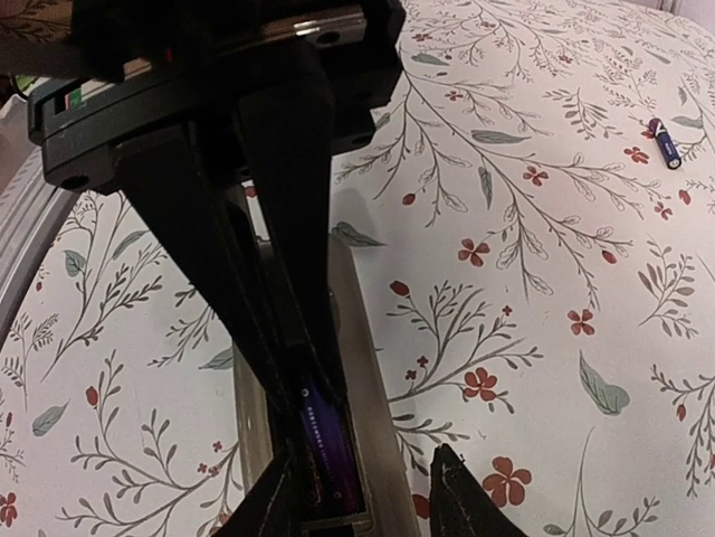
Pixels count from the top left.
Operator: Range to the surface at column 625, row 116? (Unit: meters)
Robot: 0.203 meters.
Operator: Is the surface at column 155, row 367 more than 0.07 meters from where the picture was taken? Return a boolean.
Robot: True
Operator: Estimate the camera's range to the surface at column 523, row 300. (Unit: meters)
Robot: 0.141 meters.
